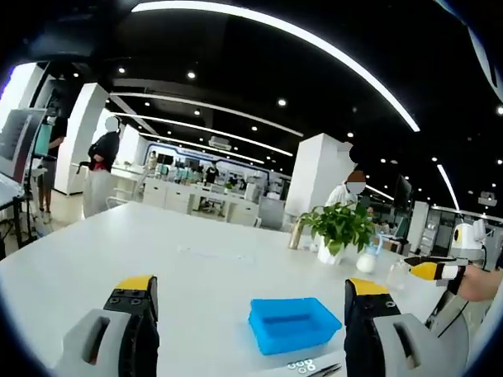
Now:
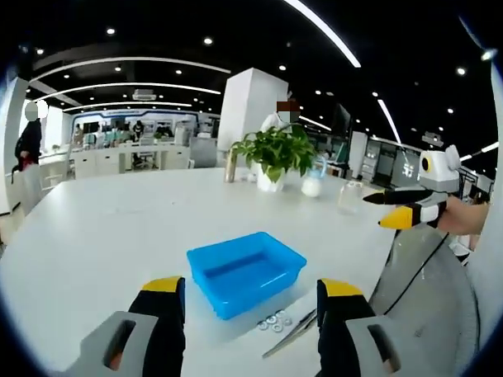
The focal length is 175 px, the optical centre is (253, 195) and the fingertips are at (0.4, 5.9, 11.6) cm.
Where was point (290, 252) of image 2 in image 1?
[330, 316]
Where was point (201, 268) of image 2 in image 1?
[261, 315]
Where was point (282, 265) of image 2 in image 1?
[321, 325]
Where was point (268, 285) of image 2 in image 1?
[306, 337]
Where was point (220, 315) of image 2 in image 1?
[262, 350]
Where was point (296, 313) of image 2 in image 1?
[321, 363]
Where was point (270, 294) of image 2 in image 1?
[305, 346]
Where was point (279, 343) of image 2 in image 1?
out of view
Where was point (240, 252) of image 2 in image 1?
[293, 310]
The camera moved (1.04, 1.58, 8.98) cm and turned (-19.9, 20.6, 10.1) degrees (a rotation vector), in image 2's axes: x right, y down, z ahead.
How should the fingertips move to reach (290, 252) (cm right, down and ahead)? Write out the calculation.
Same point in image 1: (330, 316)
Lens distortion: too large to triangulate
Estimated depth ≈ 29.8 cm
Right of the camera ≈ 6.6 cm
Down from the camera ≈ 10.3 cm
Offset = (right, down, depth) - fingertips = (6.6, 10.3, 29.8) - (0.4, 5.9, 11.6) = (6.2, 4.4, 18.2) cm
Would the fingertips close on that exact spot? no
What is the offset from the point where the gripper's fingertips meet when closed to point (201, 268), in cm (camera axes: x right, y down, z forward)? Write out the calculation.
Same point in image 1: (261, 315)
Lens distortion: too large to triangulate
Estimated depth ≈ 27.9 cm
Right of the camera ≈ -9.1 cm
Down from the camera ≈ 12.8 cm
Offset = (right, down, depth) - fingertips = (-9.1, 12.8, 27.9) - (0.4, 5.9, 11.6) = (-9.5, 6.9, 16.3) cm
Would the fingertips close on that exact spot? no
